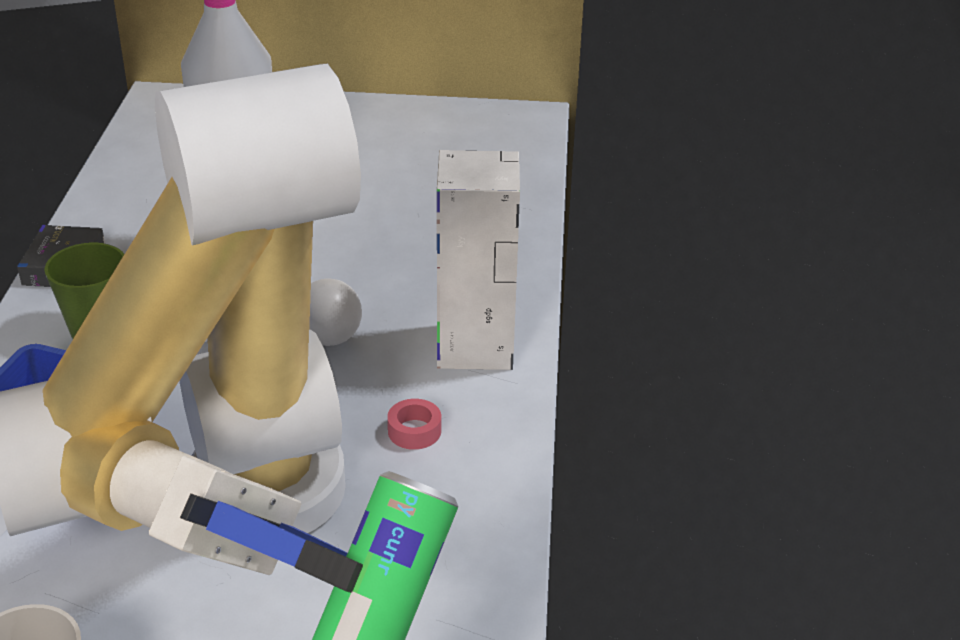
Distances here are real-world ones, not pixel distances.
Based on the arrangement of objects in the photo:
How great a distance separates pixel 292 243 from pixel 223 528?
0.20 m

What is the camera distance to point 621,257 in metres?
2.77

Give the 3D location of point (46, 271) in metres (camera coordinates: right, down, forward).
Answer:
(-0.419, -0.047, 1.304)

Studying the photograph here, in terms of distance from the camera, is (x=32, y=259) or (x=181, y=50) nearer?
(x=32, y=259)

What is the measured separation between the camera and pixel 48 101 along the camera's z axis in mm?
3273

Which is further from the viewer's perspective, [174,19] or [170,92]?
[174,19]

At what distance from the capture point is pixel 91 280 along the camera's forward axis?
4.464ft

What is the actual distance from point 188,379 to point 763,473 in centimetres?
140.2

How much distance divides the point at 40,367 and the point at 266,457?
267 mm

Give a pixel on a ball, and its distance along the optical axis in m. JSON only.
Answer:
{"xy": [334, 311], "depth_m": 1.305}

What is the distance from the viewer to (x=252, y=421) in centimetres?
106.8

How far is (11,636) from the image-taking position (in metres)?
0.93

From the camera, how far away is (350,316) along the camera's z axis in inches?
51.72

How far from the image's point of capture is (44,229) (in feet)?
4.79

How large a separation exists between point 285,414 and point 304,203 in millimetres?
257

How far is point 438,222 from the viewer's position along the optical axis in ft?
4.00

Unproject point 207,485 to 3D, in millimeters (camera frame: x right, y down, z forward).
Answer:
(-172, 105, 853)

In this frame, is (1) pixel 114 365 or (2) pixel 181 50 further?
(2) pixel 181 50
